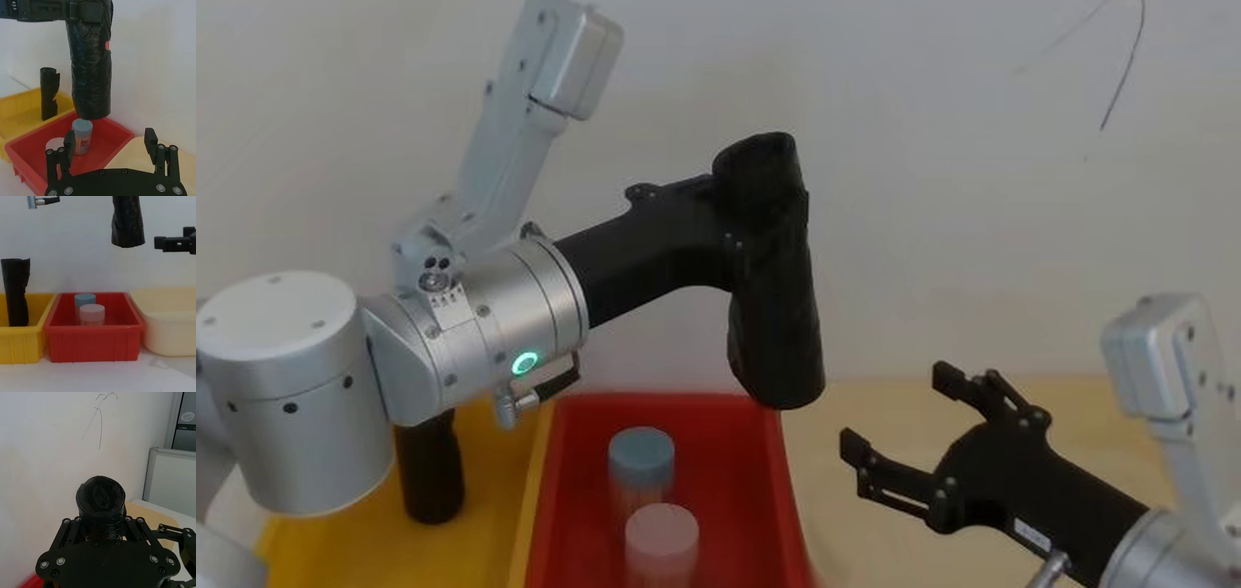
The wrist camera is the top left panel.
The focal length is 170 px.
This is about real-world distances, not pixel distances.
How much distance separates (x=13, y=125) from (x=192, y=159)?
47.0cm

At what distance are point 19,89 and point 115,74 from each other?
0.440 metres

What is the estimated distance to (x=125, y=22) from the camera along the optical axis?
0.381m

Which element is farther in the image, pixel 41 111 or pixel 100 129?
pixel 41 111

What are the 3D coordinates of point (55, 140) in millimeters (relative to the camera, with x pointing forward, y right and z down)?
(345, -88, 88)

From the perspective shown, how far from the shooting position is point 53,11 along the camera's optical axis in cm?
15.9

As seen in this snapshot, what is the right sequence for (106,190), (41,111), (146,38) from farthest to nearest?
(41,111), (146,38), (106,190)

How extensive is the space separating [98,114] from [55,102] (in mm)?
328

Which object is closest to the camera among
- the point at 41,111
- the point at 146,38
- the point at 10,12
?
the point at 10,12

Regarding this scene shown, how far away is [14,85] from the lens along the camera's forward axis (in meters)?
0.700

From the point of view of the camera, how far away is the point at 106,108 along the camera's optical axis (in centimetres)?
21.2

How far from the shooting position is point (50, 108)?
50.3 cm

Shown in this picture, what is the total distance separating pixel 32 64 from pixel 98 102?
0.519 meters

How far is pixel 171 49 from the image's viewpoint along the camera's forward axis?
338 mm

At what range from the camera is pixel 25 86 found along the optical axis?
707 millimetres

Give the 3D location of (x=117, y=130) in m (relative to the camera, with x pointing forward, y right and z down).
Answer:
(0.441, 0.050, 0.087)

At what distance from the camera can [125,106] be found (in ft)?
1.453

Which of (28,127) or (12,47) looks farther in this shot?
(12,47)

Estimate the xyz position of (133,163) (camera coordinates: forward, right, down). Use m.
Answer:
(0.419, 0.090, 0.165)

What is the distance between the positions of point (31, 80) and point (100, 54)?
0.559m

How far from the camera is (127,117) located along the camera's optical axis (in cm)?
44.9

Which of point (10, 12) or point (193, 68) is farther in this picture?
point (193, 68)

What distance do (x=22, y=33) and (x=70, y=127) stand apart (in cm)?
41.1
